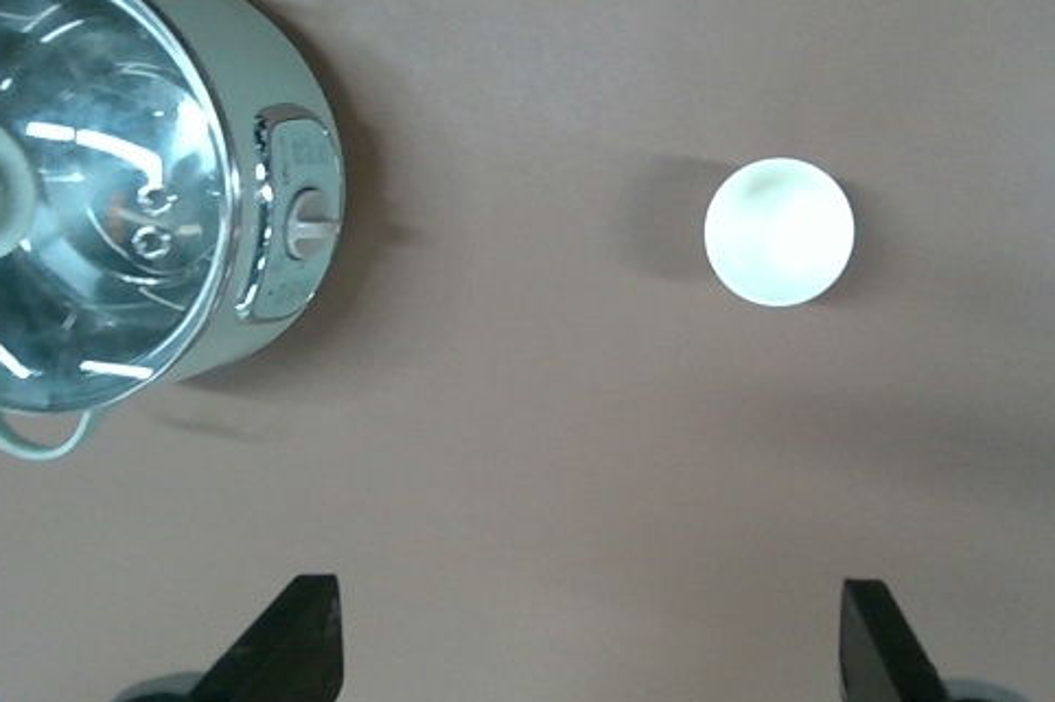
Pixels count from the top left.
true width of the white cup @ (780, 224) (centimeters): 7.7
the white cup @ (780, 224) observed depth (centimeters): 46.4
